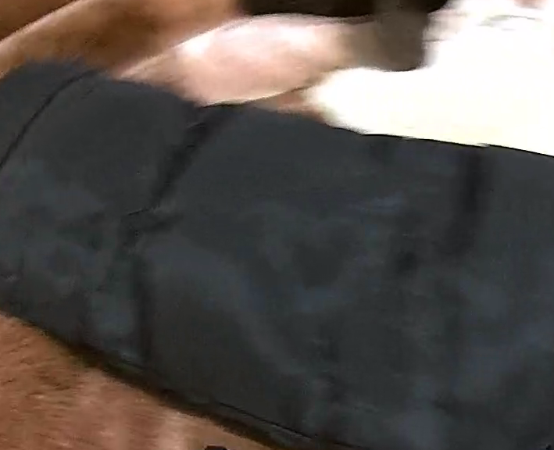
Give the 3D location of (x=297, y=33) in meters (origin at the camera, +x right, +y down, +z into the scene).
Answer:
(0.007, -0.106, 0.252)

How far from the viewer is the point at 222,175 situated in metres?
0.160

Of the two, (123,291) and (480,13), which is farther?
(480,13)

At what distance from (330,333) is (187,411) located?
53mm

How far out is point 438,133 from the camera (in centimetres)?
21.4

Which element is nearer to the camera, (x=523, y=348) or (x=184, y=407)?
(x=523, y=348)

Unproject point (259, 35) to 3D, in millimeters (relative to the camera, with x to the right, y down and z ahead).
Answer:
(-14, -106, 254)

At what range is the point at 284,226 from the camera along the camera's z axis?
147 mm

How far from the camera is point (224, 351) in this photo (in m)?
0.130

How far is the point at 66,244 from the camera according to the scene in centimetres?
15.1

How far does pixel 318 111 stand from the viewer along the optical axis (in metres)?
0.224

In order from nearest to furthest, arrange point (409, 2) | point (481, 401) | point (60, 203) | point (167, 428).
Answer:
1. point (481, 401)
2. point (167, 428)
3. point (60, 203)
4. point (409, 2)

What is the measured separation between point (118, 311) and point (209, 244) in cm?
3.5

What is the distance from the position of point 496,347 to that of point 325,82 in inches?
6.27

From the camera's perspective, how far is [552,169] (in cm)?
15.2

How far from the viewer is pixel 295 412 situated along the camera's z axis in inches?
4.73

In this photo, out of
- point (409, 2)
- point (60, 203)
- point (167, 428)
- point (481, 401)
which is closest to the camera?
point (481, 401)

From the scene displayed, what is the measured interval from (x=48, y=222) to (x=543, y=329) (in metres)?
0.162

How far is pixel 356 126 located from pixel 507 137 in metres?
0.075

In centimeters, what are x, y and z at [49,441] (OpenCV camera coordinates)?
(-7.6, 6.3, 12.9)

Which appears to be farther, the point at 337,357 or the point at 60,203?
the point at 60,203

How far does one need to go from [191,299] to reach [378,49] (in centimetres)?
17.2

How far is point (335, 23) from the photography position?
252 mm
